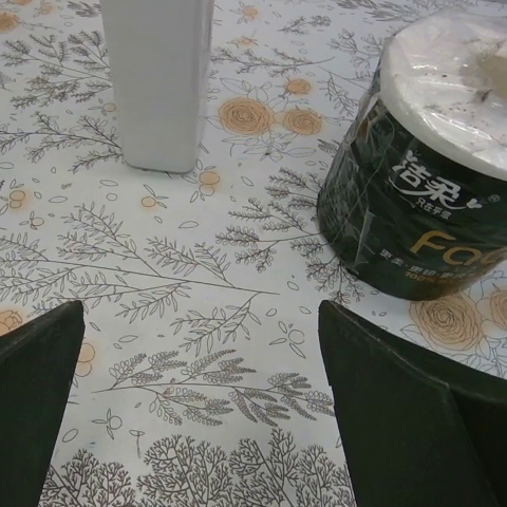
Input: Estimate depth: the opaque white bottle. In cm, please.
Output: 18
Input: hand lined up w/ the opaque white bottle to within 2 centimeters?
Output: No.
